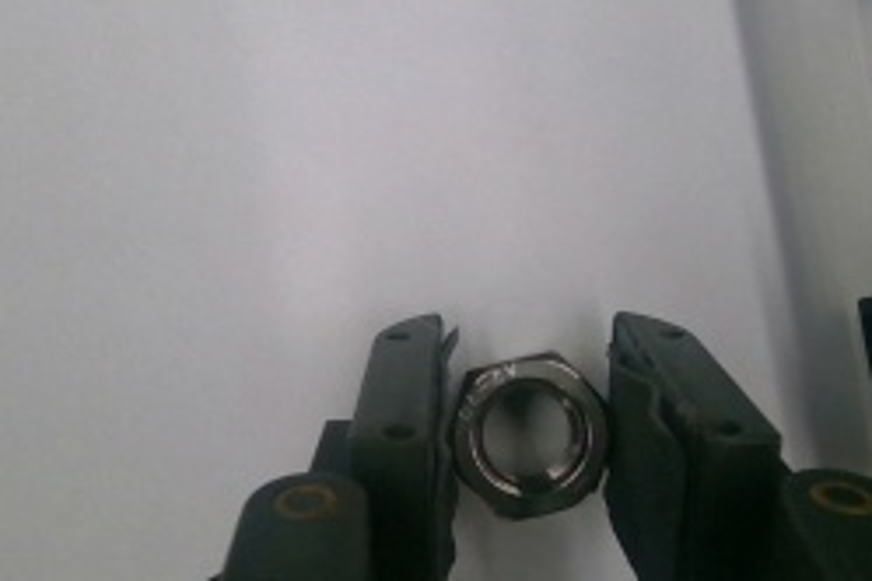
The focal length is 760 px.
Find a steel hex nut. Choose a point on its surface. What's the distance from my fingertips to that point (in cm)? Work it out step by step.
Where the fingertips would meet: at (521, 373), depth ≈ 11.2 cm
Steel hex nut: at (520, 383), depth ≈ 8.9 cm
Ahead = object depth − fingertip depth = 8.9 − 11.2 = -2.3 cm
Right of the fingertips ≈ -0.2 cm
Down from the fingertips ≈ 0.0 cm
Straight-line distance = √(ahead² + right² + down²) = √((-2.3)² + (-0.2)² + 0.0²) = 2.3 cm
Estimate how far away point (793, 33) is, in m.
0.114
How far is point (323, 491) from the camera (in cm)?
6.7
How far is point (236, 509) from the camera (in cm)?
11.1
